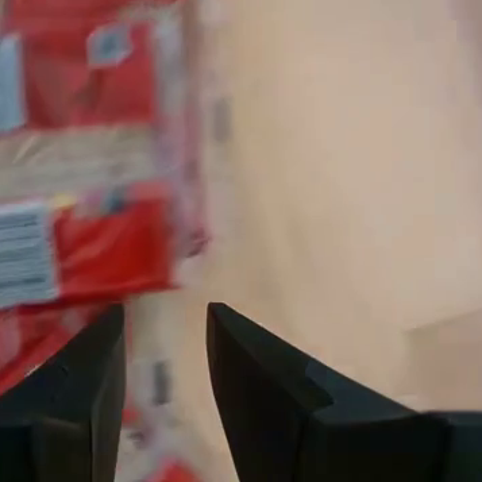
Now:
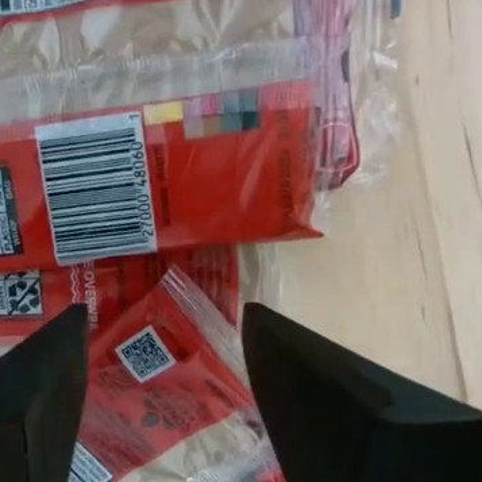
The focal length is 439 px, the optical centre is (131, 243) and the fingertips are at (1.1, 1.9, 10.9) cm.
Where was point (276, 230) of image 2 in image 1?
[145, 282]
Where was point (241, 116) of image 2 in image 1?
[116, 203]
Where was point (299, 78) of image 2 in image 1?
[156, 178]
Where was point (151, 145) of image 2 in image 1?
[54, 221]
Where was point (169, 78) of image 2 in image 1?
[66, 178]
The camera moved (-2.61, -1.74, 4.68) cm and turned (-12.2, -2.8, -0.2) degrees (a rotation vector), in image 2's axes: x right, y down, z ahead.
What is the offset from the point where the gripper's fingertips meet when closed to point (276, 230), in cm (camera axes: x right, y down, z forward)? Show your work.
Match in image 1: (145, 282)
Lens distortion: small
Without the rotation = (145, 282) rotated by (12.2, 2.8, 0.2) degrees = (167, 188)
Shift in x = 167 − 276 = -109 px
Pixels from centre = 167 − 131 = 36 px
Depth = (focal length × move right − pixels from centre × move ahead) / shift = (439 × (-2.61) − 36 × 4.68) / (-109) = (-1145.79 − 168.48) / (-109) = -1314.27 / (-109) = 12.1 cm
Right of the camera = (x − centre x) × depth / focal length = (276 − 131) × 12.1 / 439 = 4.0 cm
Down from the camera = (y − centre y) × depth / focal length = (230 − 243) × 12.1 / 439 = -0.4 cm
From the fingertips = (right, down, depth) − fingertips = (4.0, -0.4, 12.1) − (1.1, 1.9, 10.9) = (2.9, -2.3, 1.2) cm
If I closed now, would that point be between the fingertips? no
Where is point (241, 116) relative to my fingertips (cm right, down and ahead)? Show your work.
Match in image 1: (116, 203)
Lens distortion: small
Without the rotation = (116, 203) rotated by (12.2, 2.8, 0.2) degrees = (138, 105)
Shift in x = 138 − 241 = -103 px
Pixels from centre = 138 − 131 = 7 px
Depth = (focal length × move right − pixels from centre × move ahead) / shift = (439 × (-2.61) − 7 × 4.68) / (-103) = (-1145.79 − 32.76) / (-103) = -1178.55 / (-103) = 11.4 cm
Right of the camera = (x − centre x) × depth / focal length = (241 − 131) × 11.4 / 439 = 2.9 cm
Down from the camera = (y − centre y) × depth / focal length = (116 − 243) × 11.4 / 439 = -3.3 cm
From the fingertips = (right, down, depth) − fingertips = (2.9, -3.3, 11.4) − (1.1, 1.9, 10.9) = (1.8, -5.2, 0.5) cm
If I closed now, would that point be between the fingertips? no
